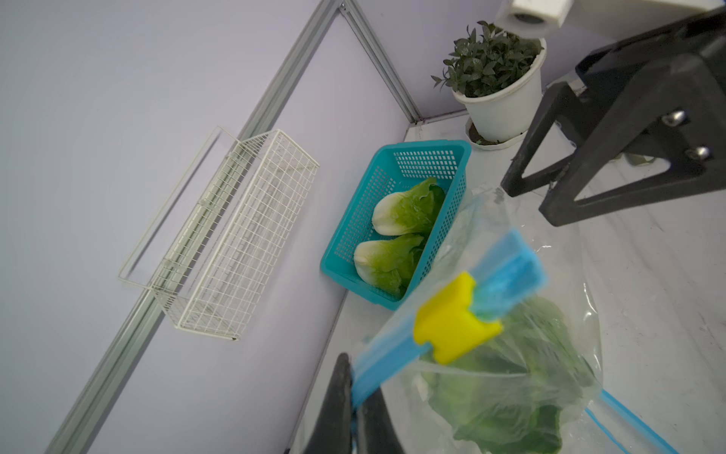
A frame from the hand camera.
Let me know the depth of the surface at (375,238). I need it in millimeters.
That's 681 mm.

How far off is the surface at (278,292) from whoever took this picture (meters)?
Estimated at 0.553 m.

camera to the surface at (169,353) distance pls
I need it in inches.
I'd say 16.5 in.

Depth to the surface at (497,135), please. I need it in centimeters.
56.6 cm or so.

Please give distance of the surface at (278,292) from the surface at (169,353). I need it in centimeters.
About 20.2 cm apart.

